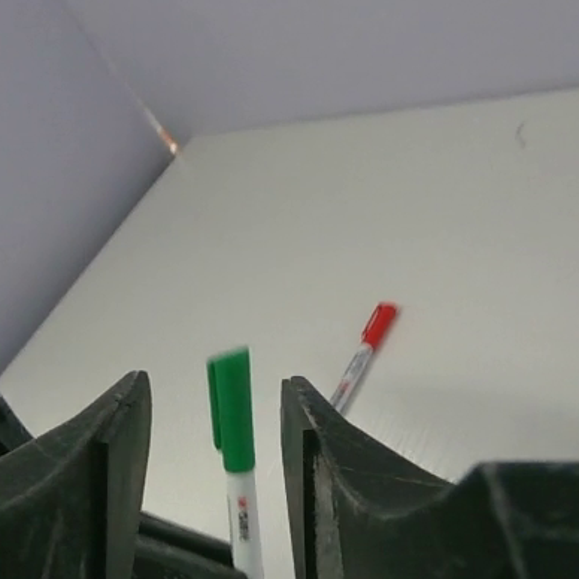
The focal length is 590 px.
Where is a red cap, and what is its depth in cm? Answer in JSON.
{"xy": [385, 312], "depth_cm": 44.4}
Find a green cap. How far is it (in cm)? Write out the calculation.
Position in the image: (230, 370)
Edges: (228, 353), (234, 472)
Size in pixels = √((234 − 228)² + (472 − 353)²) = 119 px
True size ≈ 4.0 cm
Distance from the camera = focal length × true size ÷ size in pixels = 590 × 4.0 ÷ 119 = 19.8 cm
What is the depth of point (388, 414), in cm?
39.6
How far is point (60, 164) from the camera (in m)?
0.774
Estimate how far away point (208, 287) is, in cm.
59.5
